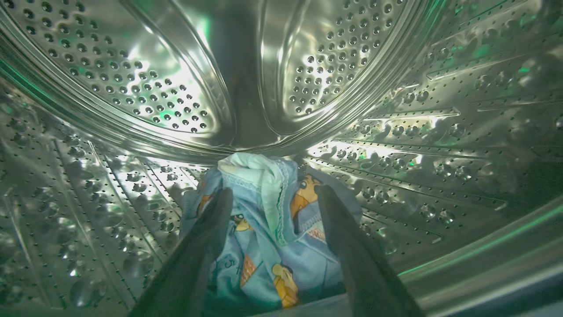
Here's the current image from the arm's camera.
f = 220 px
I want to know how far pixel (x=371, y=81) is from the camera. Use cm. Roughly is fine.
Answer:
26
